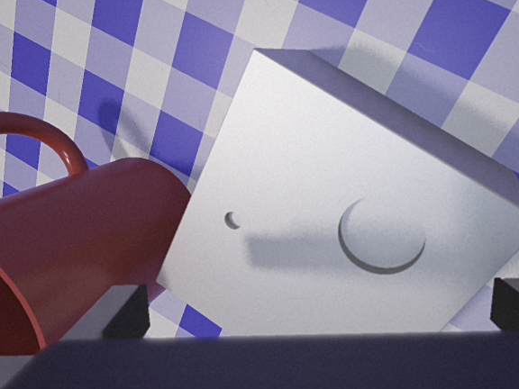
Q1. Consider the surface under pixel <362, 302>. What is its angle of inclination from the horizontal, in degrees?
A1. 0 degrees

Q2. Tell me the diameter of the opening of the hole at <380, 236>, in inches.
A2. 1.1 in

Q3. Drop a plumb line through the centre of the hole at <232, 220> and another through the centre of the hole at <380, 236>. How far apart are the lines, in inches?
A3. 2.0 in

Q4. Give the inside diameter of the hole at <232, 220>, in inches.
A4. 0.3 in

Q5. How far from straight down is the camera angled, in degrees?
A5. 30 degrees

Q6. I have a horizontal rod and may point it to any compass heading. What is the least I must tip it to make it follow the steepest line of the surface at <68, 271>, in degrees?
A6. 90 degrees

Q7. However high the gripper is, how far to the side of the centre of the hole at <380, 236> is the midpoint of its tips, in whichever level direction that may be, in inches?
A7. 0.7 in

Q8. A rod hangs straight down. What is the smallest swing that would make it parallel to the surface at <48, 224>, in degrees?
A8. 0 degrees

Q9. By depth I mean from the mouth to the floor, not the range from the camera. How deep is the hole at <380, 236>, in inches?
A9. 0.2 in

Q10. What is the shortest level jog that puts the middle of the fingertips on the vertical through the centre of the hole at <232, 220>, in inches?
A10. 1.6 in

